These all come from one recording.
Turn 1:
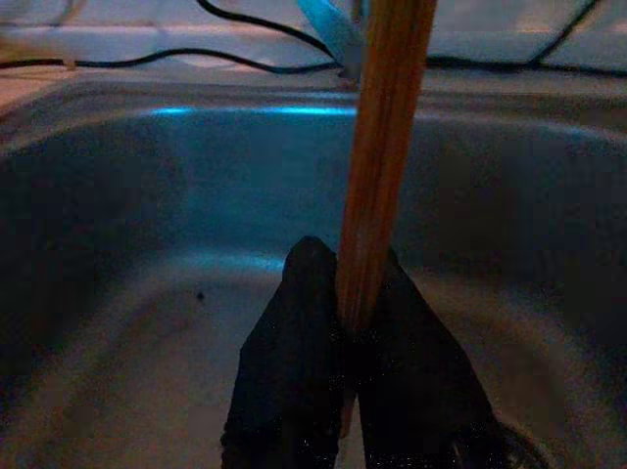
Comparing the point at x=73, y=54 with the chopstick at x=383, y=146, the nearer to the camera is the chopstick at x=383, y=146.
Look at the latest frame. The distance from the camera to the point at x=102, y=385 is 30 centimeters.
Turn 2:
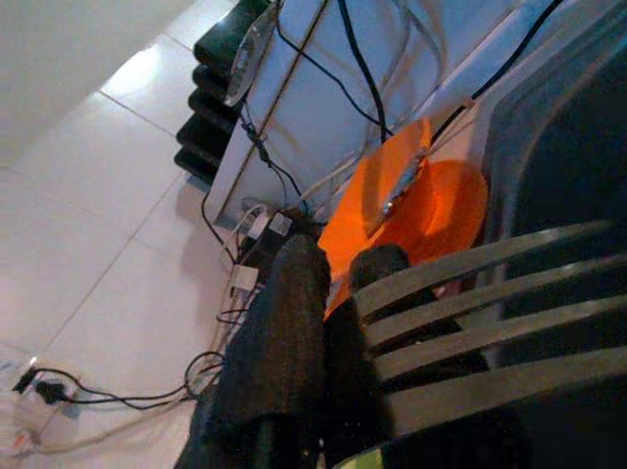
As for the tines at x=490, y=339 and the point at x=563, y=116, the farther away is the point at x=563, y=116.
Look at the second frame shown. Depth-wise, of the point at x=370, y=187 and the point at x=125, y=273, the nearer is the point at x=370, y=187.
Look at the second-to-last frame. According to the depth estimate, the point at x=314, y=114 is 29 centimeters from the camera.
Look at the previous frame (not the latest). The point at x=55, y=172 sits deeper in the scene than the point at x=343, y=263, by 22 centimeters.
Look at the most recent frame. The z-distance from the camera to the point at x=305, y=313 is 7 centimeters.
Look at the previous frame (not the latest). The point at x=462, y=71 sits 34 centimeters from the camera.
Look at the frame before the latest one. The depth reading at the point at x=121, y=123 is 31 centimeters.
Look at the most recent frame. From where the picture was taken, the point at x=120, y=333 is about 73 centimeters away.
